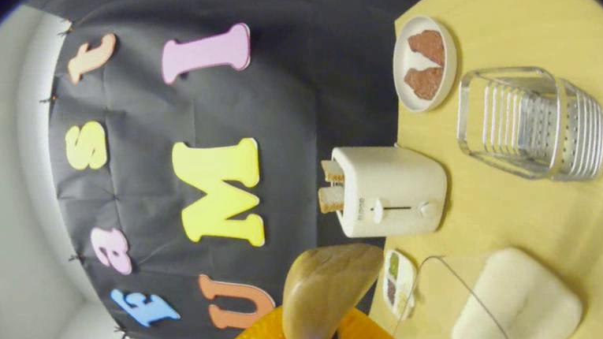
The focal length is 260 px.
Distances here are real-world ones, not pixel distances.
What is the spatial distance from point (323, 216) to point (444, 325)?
49.0 centimetres

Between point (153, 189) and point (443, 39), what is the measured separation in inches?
36.40

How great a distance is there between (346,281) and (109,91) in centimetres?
106.2

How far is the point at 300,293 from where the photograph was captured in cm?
8.0

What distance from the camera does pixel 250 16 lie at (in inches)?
24.32

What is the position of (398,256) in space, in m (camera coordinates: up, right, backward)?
(-0.216, 0.218, -0.501)

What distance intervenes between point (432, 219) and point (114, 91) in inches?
42.22

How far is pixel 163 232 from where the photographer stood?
2.601 ft

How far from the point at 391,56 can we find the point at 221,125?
1.763 ft

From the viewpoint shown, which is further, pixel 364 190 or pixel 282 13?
pixel 282 13

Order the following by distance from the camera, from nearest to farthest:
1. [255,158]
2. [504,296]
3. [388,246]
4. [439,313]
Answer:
[504,296] < [439,313] < [388,246] < [255,158]

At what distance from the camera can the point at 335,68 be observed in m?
0.639

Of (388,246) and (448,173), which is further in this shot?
(388,246)

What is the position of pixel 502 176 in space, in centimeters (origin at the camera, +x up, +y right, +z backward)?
(-0.1, 23.9, -23.0)

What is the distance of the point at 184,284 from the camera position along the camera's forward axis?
2.579ft

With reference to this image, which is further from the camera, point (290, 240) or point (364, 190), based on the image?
point (290, 240)

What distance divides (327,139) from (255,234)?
39.7cm

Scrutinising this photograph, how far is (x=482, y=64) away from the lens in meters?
0.247

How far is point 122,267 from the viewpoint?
0.815 m

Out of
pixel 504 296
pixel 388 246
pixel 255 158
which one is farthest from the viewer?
pixel 255 158

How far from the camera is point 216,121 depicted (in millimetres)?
702

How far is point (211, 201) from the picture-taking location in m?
0.758

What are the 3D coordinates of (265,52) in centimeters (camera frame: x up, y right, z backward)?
(38.3, -10.2, -64.3)
